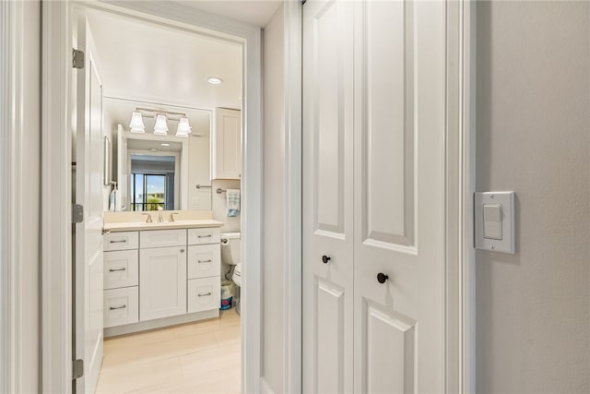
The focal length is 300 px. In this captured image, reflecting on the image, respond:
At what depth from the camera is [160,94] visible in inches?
106

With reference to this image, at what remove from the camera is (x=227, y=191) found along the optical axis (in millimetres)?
3406

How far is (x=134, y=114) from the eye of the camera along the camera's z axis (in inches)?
112

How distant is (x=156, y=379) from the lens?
6.15 ft

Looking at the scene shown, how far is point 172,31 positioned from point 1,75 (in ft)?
2.78

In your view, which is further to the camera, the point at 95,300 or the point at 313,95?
the point at 95,300

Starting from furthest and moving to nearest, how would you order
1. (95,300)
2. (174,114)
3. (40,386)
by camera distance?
(174,114) > (95,300) > (40,386)

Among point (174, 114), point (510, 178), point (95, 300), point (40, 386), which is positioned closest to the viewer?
point (510, 178)

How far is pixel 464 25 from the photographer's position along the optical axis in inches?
24.2

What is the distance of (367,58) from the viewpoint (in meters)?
0.96

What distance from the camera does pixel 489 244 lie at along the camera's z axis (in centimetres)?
58

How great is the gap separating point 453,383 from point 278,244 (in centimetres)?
94

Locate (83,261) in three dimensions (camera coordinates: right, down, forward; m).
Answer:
(-0.98, 0.30, 1.39)

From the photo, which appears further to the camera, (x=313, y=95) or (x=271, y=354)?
(x=271, y=354)

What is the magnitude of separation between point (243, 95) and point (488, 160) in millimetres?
1335

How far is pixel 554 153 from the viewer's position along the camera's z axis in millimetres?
496

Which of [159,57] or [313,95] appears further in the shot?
[159,57]

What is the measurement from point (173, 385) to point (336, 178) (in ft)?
5.47

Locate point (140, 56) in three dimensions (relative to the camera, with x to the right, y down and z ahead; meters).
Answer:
(-1.03, -0.93, 1.99)

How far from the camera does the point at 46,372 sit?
1.21 m

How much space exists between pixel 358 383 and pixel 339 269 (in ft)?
1.23

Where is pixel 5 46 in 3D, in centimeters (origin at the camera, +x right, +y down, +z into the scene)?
(-87, -45, 90)

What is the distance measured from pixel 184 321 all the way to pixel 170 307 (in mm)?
209
